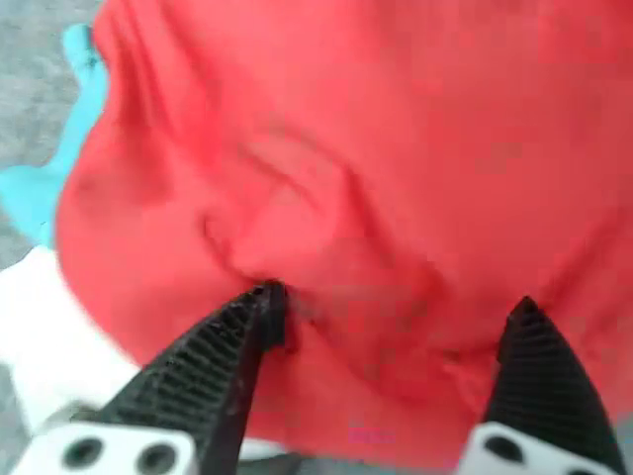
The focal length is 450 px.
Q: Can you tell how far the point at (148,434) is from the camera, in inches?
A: Around 3.0 in.
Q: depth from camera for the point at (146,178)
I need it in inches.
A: 5.7 in.
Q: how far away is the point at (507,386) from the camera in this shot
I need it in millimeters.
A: Roughly 90 mm.
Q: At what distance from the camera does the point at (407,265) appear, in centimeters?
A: Close to 13.0 cm.
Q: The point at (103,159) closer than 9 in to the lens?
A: yes
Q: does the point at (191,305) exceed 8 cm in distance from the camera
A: yes
